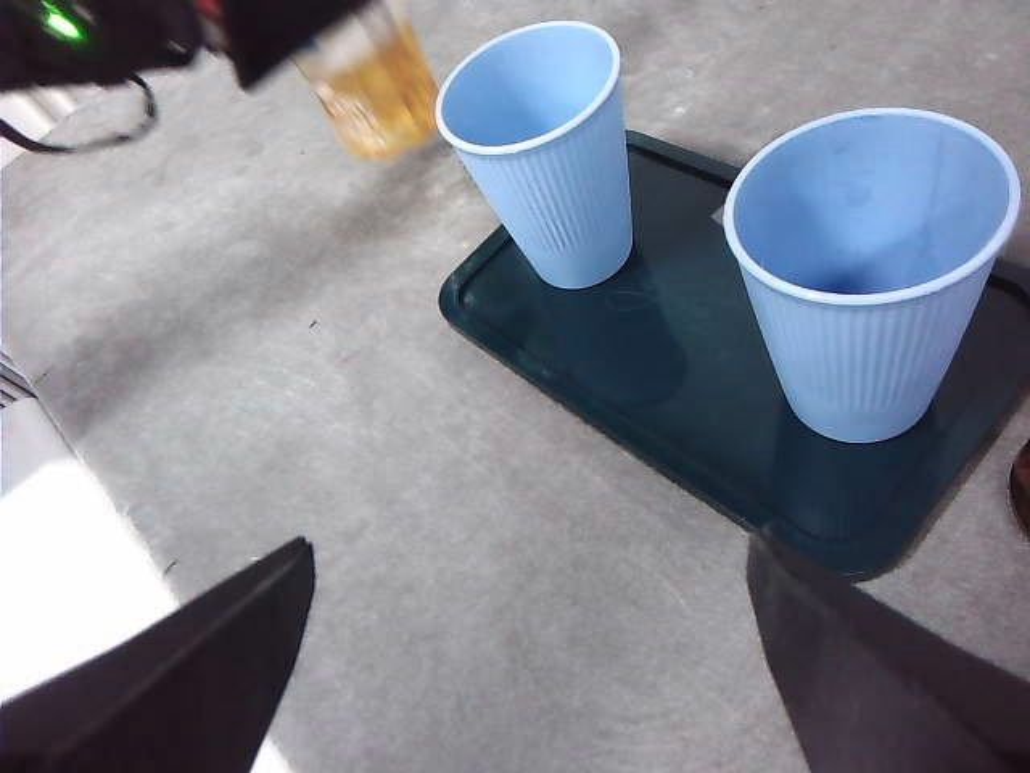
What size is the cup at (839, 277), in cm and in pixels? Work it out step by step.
Real size ≈ 10.7 cm
Endpoints: (785, 392), (918, 111)
Size in the image = sqrt((918 - 785)^2 + (392 - 111)^2) = 311 px
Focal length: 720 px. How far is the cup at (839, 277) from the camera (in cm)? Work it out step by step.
Depth = focal length * real size / size in the image = 720 * 10.7 / 311 = 24.8 cm
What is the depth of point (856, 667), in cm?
8.7
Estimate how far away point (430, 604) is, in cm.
32.0
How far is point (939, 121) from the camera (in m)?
0.236
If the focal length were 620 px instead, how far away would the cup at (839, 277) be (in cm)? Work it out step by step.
Depth = focal length * real size / size in the image = 620 * 10.7 / 311 = 21.3 cm
